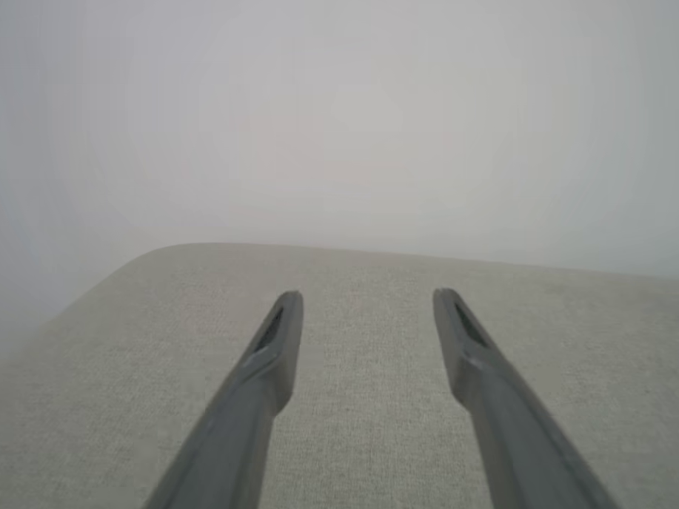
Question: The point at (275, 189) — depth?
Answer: 685 mm

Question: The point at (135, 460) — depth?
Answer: 247 mm

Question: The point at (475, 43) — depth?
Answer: 545 mm

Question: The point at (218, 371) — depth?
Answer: 312 mm

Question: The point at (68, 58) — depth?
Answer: 593 mm

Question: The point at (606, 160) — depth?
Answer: 612 mm

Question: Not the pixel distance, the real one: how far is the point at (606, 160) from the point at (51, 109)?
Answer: 976 mm

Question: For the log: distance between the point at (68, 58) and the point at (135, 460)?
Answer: 643 mm

